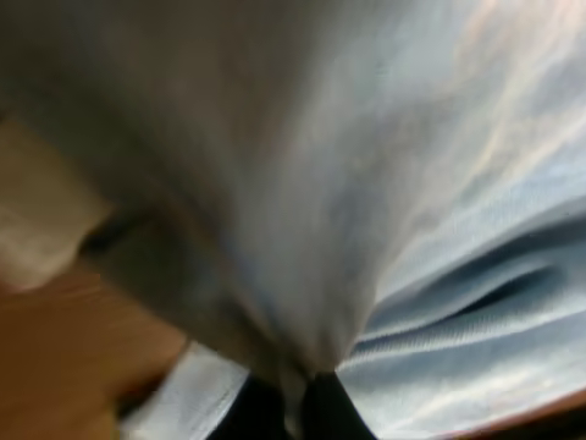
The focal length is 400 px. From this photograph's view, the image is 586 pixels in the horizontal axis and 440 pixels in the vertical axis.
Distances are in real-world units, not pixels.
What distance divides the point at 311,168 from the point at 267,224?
17mm

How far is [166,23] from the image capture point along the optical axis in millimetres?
66

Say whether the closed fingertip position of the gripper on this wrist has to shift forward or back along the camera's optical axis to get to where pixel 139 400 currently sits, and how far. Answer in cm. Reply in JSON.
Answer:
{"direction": "forward", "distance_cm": 2.5}

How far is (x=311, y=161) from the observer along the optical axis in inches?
3.55

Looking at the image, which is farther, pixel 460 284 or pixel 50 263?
pixel 460 284

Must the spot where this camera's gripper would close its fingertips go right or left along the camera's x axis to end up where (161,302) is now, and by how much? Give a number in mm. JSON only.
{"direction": "left", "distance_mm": 32}

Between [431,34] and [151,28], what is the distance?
0.178ft

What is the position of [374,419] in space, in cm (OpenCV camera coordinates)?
(3.1, 7.7, 15.2)

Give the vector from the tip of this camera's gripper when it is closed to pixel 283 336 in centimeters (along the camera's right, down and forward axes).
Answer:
(-0.3, -0.2, 1.4)

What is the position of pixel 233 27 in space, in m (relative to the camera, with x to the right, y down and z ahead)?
(-0.010, -0.034, 0.070)

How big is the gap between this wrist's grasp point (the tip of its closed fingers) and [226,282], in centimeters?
2.5

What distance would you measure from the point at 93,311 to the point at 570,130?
13.1 cm

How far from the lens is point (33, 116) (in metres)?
0.069

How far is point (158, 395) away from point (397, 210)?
8.9cm

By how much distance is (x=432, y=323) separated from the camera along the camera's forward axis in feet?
0.443

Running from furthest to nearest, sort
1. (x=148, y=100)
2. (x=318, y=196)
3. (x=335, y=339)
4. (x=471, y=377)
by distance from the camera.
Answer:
(x=471, y=377), (x=335, y=339), (x=318, y=196), (x=148, y=100)

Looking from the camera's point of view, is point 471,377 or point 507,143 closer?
point 507,143

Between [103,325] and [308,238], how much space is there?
55 millimetres

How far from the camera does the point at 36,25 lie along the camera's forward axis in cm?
6.2

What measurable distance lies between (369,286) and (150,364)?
0.066 m

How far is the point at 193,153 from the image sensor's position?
0.081m

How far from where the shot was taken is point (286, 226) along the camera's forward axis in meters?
0.097

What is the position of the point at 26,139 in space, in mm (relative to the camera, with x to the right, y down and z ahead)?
(-47, -14, 70)

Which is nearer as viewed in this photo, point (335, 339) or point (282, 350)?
point (282, 350)

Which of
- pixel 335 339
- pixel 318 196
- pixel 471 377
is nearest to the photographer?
pixel 318 196

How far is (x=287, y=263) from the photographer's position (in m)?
0.102

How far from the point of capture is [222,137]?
81 millimetres
